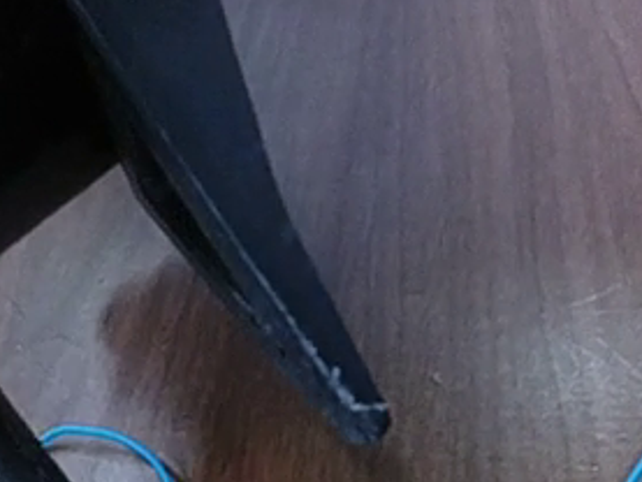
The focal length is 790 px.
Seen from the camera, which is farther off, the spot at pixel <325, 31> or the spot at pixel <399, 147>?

the spot at pixel <325, 31>

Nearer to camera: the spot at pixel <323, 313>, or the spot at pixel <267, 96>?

the spot at pixel <323, 313>

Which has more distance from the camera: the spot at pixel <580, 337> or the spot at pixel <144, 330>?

the spot at pixel <144, 330>

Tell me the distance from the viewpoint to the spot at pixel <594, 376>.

0.185 metres

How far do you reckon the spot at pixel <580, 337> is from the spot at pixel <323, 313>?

0.109 metres

